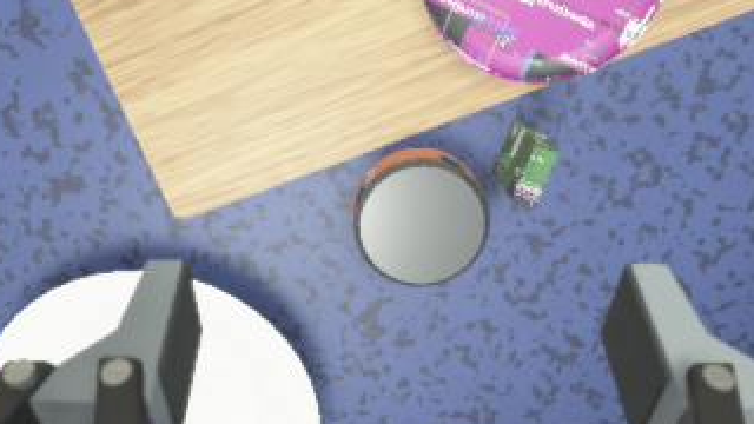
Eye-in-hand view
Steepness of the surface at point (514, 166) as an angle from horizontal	89 degrees
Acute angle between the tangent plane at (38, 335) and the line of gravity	58 degrees
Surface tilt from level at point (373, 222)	1 degree
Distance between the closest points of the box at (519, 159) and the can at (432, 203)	0.012 m
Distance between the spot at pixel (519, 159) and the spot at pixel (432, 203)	0.059 m
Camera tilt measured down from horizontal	71 degrees
